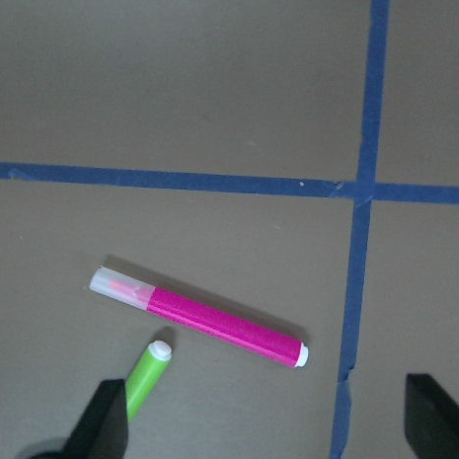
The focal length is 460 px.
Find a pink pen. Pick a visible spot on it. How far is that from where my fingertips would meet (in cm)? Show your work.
Where the fingertips would meet: at (263, 388), depth ≈ 16.0 cm
Pink pen: at (280, 347), depth ≈ 25.7 cm
Forward = object depth − fingertip depth = 25.7 − 16.0 = 9.7 cm
Right of the fingertips ≈ 1.7 cm
Down from the fingertips ≈ 1.2 cm
Total distance = √(forward² + right² + down²) = √(9.7² + 1.7² + 1.2²) = 9.9 cm
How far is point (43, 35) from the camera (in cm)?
25.2
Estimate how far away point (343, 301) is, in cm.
26.3
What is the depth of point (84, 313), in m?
0.274
